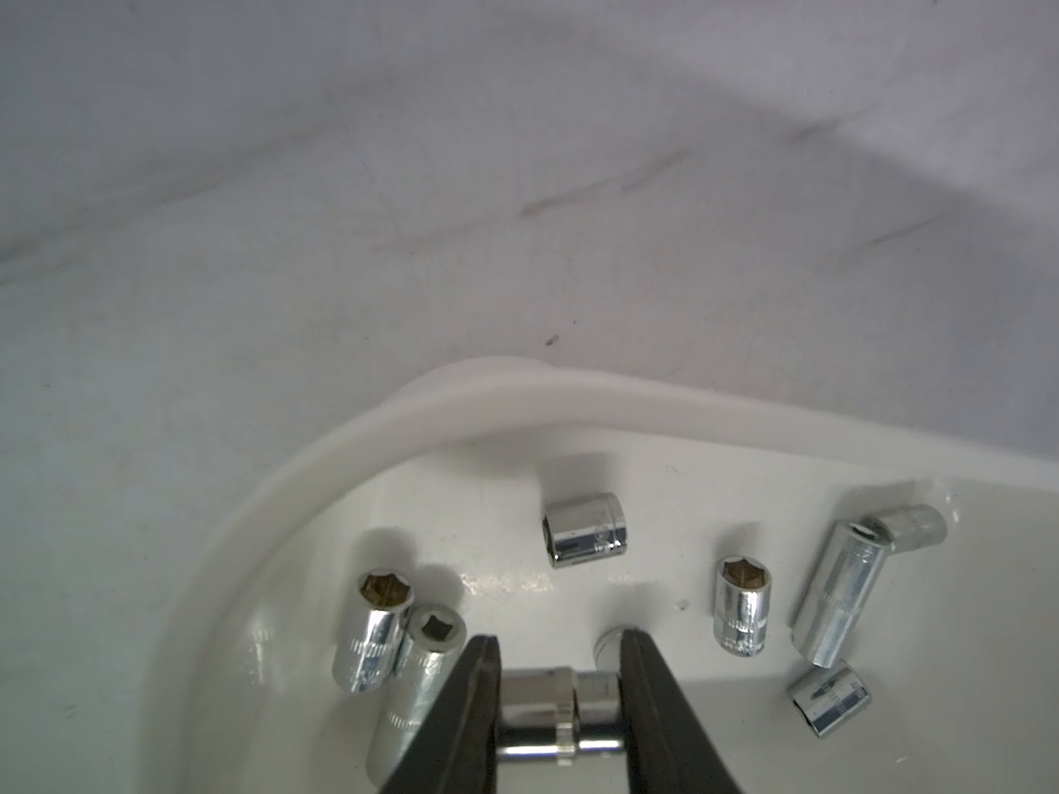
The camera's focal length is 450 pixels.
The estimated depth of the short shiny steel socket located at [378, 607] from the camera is 11.2 centimetres.
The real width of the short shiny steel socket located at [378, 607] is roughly 1.6 centimetres.
